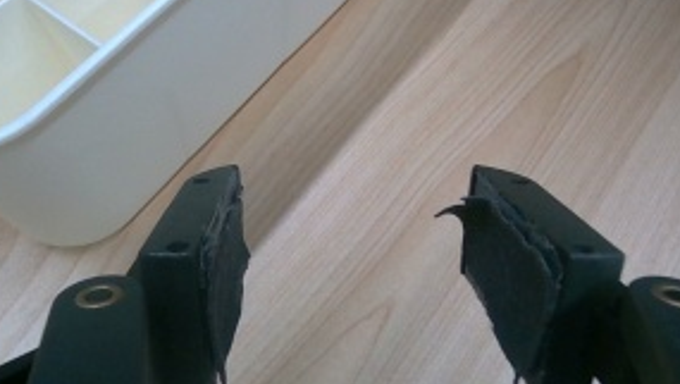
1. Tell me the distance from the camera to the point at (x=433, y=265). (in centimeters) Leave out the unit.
18.4
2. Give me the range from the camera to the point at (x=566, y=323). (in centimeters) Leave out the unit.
7.8
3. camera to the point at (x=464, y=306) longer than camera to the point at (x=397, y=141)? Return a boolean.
false
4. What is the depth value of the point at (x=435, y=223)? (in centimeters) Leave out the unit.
19.2
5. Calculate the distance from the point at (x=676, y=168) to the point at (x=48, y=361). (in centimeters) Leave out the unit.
22.8
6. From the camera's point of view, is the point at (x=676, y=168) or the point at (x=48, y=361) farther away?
point at (x=676, y=168)
